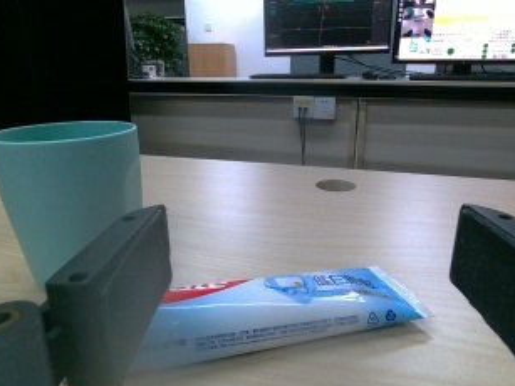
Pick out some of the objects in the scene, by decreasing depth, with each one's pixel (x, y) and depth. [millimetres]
1. green potted plant: [156, 39], 2318 mm
2. computer monitor: [326, 29], 1665 mm
3. power outlet: [301, 103], 1440 mm
4. power outlet: [324, 108], 1424 mm
5. blue toothpaste tube: [235, 318], 175 mm

